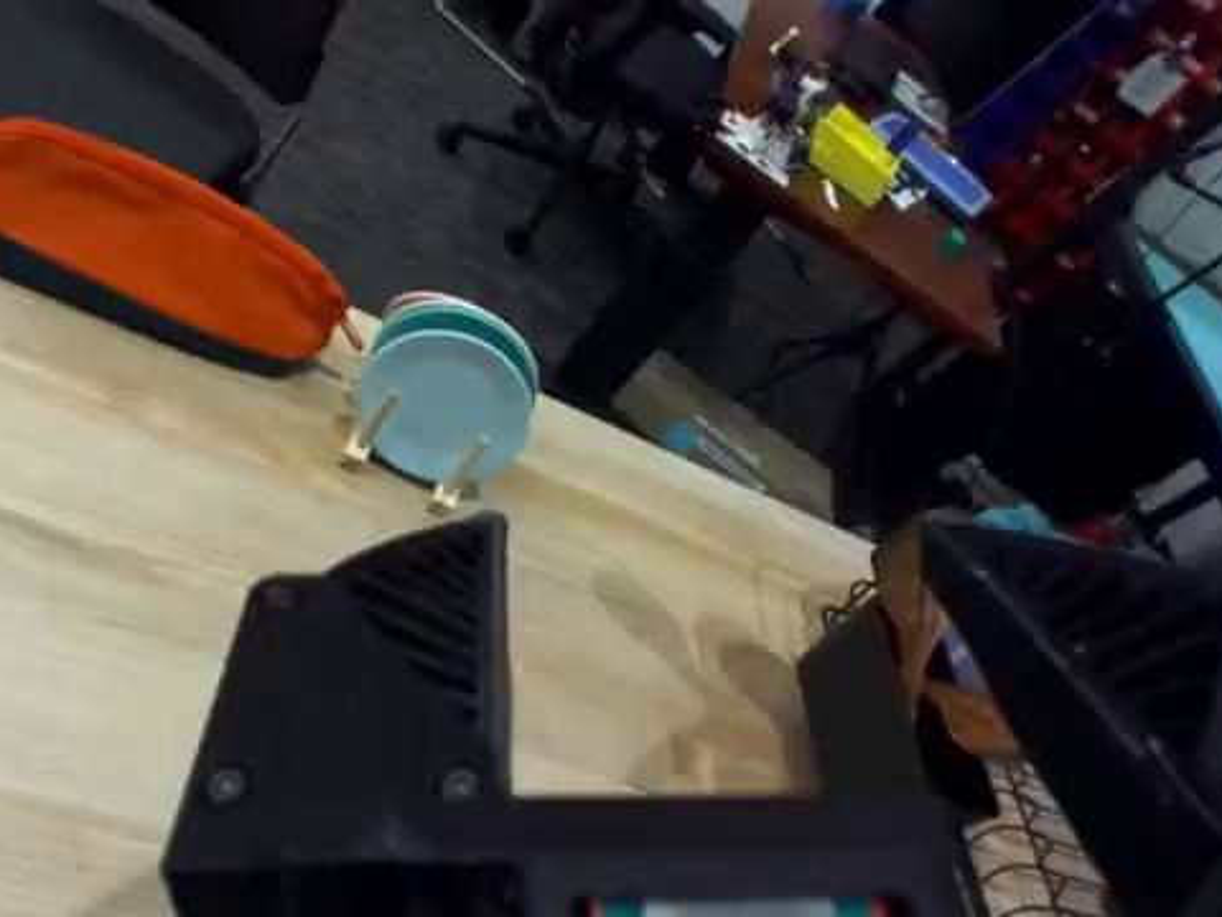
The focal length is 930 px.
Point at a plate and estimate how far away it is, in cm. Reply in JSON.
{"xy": [459, 383], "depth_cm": 59.4}
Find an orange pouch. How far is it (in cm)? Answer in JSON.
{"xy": [92, 225], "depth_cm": 56.3}
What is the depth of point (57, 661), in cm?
46.1
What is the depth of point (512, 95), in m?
2.982
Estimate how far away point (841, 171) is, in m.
1.695
